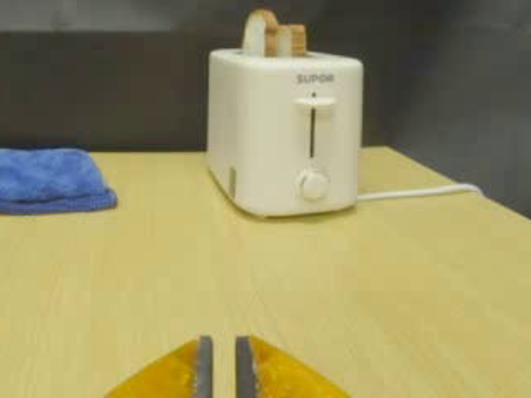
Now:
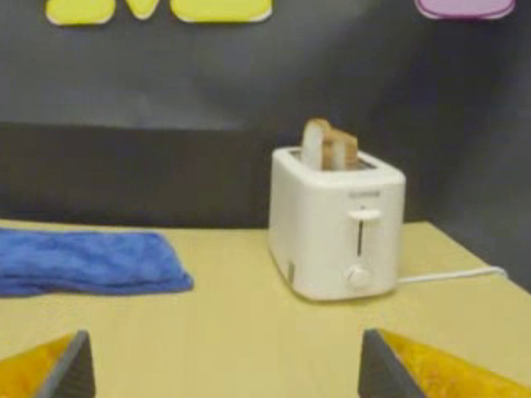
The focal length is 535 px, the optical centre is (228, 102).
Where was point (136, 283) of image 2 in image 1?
[48, 199]
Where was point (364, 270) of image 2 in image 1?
[319, 175]
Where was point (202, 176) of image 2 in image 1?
[135, 91]
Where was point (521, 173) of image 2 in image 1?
[488, 87]
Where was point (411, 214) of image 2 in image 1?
[367, 136]
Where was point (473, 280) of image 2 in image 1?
[446, 198]
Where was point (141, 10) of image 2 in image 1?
out of view
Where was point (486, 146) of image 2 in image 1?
[448, 57]
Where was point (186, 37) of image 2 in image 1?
out of view
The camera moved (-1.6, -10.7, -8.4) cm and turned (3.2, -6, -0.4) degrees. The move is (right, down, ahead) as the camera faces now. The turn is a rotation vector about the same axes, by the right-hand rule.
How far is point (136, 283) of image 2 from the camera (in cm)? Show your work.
Same point in image 1: (48, 199)
Lens distortion: too large to triangulate
Estimated depth ≈ 59.1 cm
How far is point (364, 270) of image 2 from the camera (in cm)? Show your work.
Same point in image 1: (319, 175)
Lens distortion: too large to triangulate
Estimated depth ≈ 55.2 cm
